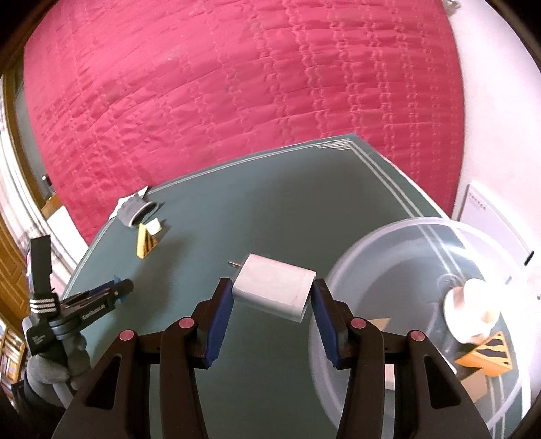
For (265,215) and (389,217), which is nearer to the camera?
(389,217)

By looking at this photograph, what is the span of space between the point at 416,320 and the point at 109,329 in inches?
14.86

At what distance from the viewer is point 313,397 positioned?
0.395 ft

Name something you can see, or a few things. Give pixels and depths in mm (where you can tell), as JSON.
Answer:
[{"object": "white plug adapter", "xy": [274, 290], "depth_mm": 109}, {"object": "orange striped wedge", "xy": [487, 354]}, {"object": "clear plastic bowl", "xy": [423, 303]}, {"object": "white card", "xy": [490, 220]}]

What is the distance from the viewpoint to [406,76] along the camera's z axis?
1.238 feet

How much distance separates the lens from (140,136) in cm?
48.7

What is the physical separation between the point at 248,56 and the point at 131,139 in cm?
41.2

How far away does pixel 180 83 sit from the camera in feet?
1.352

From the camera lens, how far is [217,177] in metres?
0.479

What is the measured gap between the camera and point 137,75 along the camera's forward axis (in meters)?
0.371

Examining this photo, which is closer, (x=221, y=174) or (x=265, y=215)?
(x=265, y=215)

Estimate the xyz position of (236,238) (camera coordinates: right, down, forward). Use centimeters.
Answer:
(-4.8, 1.4, 29.1)

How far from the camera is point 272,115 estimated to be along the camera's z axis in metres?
0.486

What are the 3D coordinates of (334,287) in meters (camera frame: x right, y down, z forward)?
(0.050, 0.047, 0.157)

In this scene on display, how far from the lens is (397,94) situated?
0.418 metres

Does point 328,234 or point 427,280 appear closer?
point 427,280

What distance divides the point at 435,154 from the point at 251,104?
608 mm

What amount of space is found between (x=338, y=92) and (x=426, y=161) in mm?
378
